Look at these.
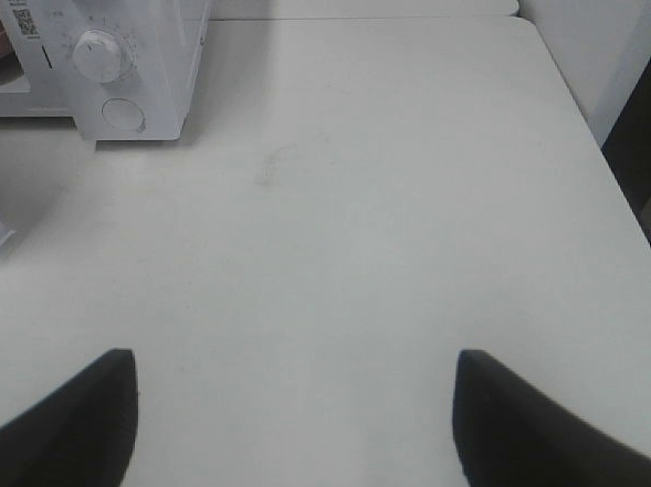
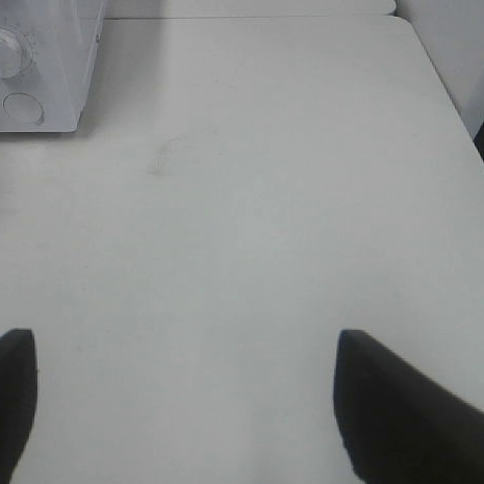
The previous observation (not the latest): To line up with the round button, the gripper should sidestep left.
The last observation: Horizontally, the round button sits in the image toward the left.
